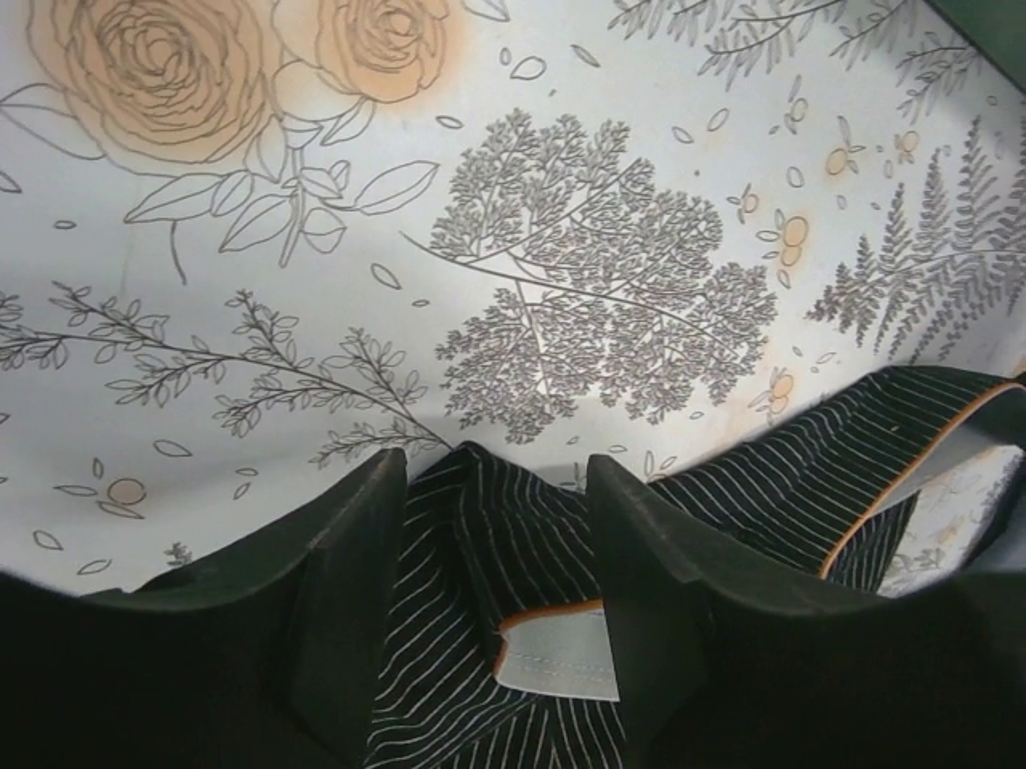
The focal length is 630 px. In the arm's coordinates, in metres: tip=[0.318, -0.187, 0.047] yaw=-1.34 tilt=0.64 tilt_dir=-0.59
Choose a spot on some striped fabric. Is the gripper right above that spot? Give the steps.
Striped fabric: pixel (497, 551)
Where the gripper would land: (447, 416)
Error right in the picture ≈ -0.003 m
Error up in the picture ≈ -0.020 m
Picture right, in the arm's axes = (cos(yaw), sin(yaw)) = (cos(-1.34), sin(-1.34)) = (0.229, -0.973)
Picture up, in the arm's axes = (-sin(yaw), cos(yaw)) = (0.973, 0.229)
Move = error right × picture right + error up × picture up = -0.003 × (0.229, -0.973) + (-0.020) × (0.973, 0.229) = (-0.020, -0.002) m
Target = tip + move = (0.318, -0.187) + (-0.020, -0.002) = (0.298, -0.189) m
Distance to move = √((-0.020)² + (-0.002)²) = 0.02010 m
Lined up (within 0.02 m)? 0.02010 ≥ 0.02, so no
